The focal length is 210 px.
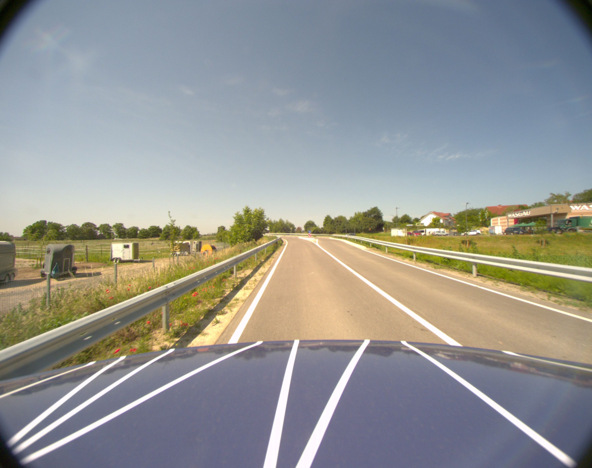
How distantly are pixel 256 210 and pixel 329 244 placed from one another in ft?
29.4

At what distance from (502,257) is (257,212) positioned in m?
31.8

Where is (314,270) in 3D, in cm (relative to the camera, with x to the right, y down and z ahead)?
(74, 145, 878)

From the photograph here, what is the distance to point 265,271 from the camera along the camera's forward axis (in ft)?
30.6

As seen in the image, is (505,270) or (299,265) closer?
(505,270)

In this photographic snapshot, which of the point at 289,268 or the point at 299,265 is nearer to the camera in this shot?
the point at 289,268

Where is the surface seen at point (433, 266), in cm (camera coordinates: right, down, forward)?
(644, 141, 982)

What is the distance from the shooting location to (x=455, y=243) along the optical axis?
4036 cm

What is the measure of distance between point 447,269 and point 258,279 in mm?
8201

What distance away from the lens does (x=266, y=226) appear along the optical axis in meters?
22.4

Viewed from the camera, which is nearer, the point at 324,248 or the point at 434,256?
the point at 434,256

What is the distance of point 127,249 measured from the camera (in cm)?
2647

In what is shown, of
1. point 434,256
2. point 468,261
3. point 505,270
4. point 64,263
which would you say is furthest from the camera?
point 64,263

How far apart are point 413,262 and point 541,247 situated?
41502 mm

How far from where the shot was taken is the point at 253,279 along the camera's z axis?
7.66 meters

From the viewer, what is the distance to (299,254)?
47.8 ft

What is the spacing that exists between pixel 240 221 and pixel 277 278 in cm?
1602

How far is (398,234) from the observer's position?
159ft

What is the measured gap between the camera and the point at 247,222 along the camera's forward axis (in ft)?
74.9

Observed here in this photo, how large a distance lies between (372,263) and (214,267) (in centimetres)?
757

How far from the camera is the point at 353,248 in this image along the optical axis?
1929cm

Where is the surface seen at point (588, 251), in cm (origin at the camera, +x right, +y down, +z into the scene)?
(4386, 236, 3134)

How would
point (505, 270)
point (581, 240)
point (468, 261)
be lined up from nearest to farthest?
1. point (505, 270)
2. point (468, 261)
3. point (581, 240)
